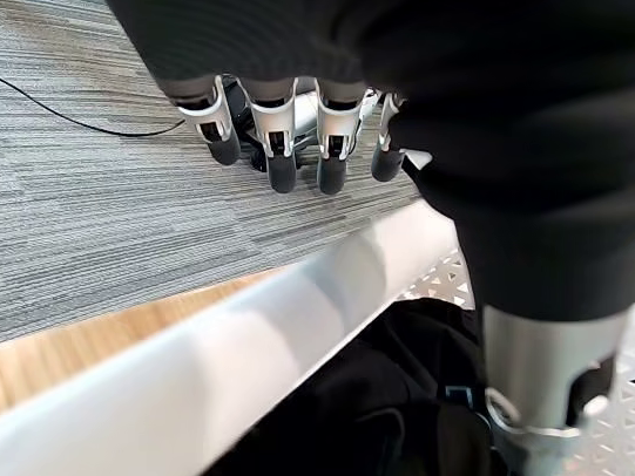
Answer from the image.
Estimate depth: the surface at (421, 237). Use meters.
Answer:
0.178 m.
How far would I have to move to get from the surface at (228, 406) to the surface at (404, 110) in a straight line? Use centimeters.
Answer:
8.7 cm.
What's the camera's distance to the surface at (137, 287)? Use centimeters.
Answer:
65.5 cm.
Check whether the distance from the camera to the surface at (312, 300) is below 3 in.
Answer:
Nope.
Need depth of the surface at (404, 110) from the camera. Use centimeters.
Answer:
6.3 cm.
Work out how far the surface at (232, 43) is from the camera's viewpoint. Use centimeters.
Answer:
6.9 cm.
